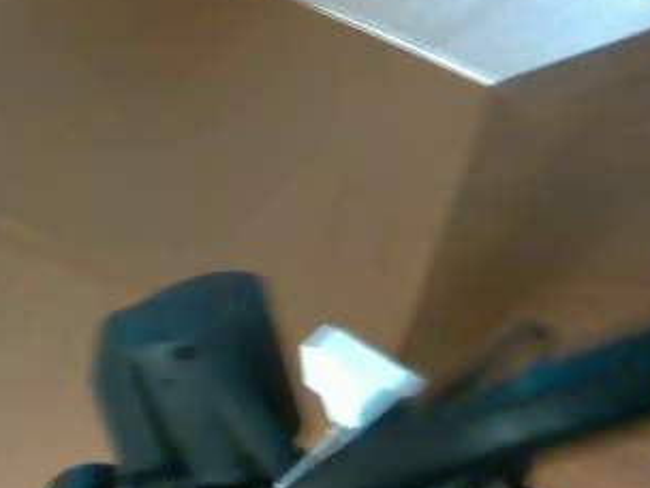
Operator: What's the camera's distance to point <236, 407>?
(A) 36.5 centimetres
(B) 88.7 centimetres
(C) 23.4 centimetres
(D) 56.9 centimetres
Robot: (C)
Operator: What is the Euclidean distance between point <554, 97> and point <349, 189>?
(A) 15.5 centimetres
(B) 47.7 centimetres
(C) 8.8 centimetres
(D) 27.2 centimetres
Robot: (D)
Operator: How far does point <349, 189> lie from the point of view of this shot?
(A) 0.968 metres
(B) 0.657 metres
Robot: (A)
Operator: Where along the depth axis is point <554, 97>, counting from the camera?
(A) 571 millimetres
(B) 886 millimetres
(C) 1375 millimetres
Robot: (B)
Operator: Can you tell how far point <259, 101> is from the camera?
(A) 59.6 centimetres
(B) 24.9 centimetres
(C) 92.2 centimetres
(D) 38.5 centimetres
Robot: (C)
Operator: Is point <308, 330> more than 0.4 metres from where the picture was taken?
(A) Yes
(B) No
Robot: (A)
